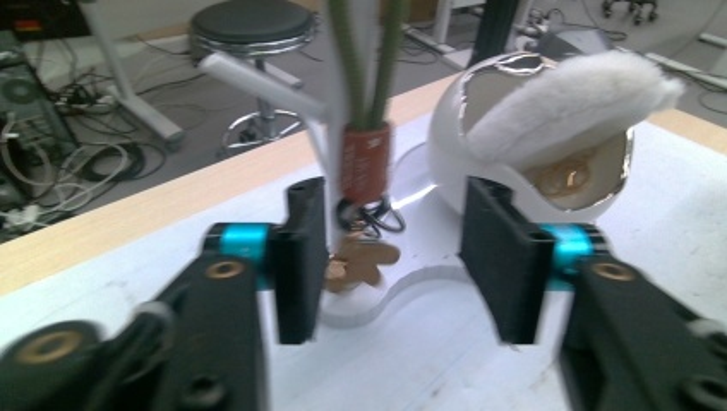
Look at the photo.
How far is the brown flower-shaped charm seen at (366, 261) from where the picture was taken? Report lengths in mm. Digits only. 187
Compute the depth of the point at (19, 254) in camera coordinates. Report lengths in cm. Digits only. 26.7
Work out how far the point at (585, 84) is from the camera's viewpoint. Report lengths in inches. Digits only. 7.1
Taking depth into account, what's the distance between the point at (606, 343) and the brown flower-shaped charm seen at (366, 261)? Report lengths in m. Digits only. 0.132
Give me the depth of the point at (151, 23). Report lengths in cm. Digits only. 142.6
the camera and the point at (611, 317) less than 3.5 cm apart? no
